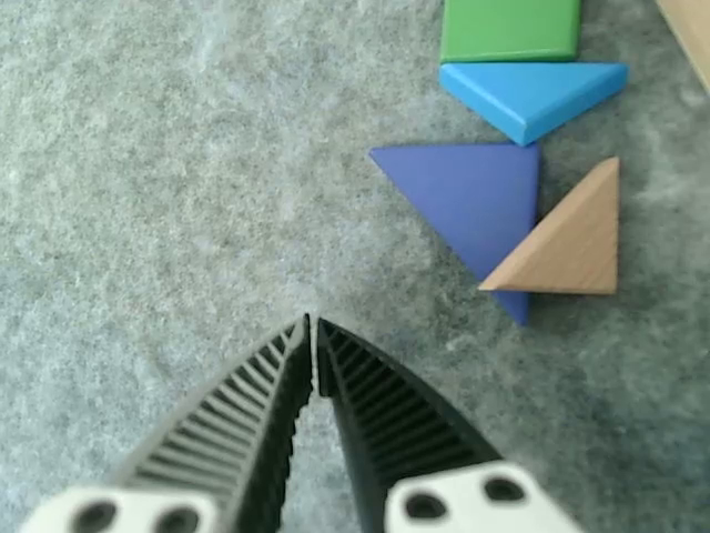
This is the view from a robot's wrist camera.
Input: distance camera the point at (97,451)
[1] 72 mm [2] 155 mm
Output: [2] 155 mm
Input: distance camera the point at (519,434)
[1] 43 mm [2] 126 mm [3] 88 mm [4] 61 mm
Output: [2] 126 mm
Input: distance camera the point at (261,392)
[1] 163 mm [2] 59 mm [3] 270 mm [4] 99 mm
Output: [4] 99 mm
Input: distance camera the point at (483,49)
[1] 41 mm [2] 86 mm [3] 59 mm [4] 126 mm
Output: [4] 126 mm
